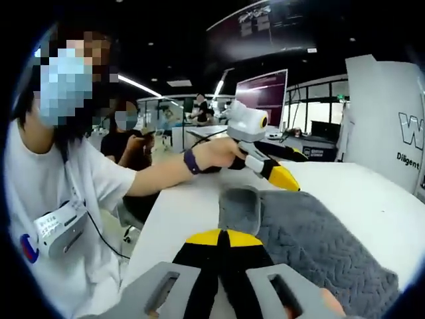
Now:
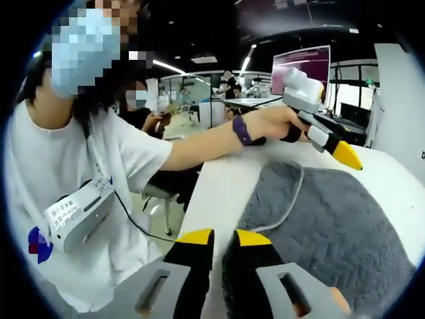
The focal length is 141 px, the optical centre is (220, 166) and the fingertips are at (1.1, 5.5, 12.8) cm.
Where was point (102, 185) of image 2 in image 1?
[78, 206]
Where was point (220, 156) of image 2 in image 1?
[176, 184]
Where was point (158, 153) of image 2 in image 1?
[123, 180]
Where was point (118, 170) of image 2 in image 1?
[90, 194]
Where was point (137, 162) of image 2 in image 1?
[106, 187]
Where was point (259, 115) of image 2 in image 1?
[207, 146]
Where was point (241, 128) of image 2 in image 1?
[190, 160]
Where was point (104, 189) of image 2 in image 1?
[79, 210]
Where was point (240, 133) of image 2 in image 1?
[189, 165]
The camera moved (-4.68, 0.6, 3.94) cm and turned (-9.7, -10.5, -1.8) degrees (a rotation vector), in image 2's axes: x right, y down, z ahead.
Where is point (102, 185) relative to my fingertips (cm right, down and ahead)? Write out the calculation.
Same point in image 1: (78, 206)
Lens distortion: too large to triangulate
Depth ~ 16.2 cm
Right of the camera ~ -18.6 cm
Down from the camera ~ 3.1 cm
From the fingertips = (right, down, depth) - fingertips = (-18.6, 3.1, 16.2) - (1.1, 5.5, 12.8) = (-19.7, -2.4, 3.4) cm
Would closing now pinch that exact spot? no
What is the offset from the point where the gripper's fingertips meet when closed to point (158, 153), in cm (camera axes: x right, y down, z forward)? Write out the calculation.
Same point in image 1: (123, 180)
Lens distortion: too large to triangulate
Depth ~ 30.3 cm
Right of the camera ~ -14.4 cm
Down from the camera ~ -2.9 cm
From the fingertips = (right, down, depth) - fingertips = (-14.4, -2.9, 30.3) - (1.1, 5.5, 12.8) = (-15.5, -8.4, 17.5) cm
Would closing now pinch that exact spot? no
